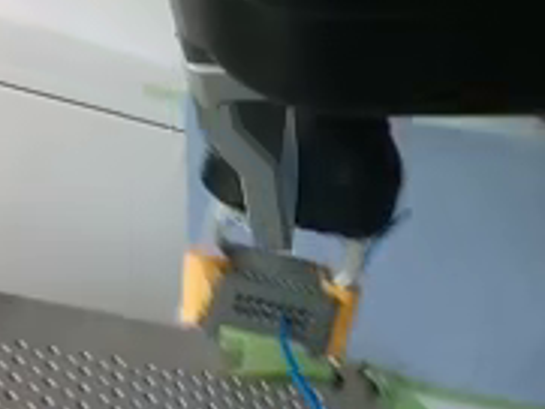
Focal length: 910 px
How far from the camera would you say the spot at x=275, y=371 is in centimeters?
66.6
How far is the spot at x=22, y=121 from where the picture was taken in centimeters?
108.0
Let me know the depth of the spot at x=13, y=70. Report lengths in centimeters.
108.1
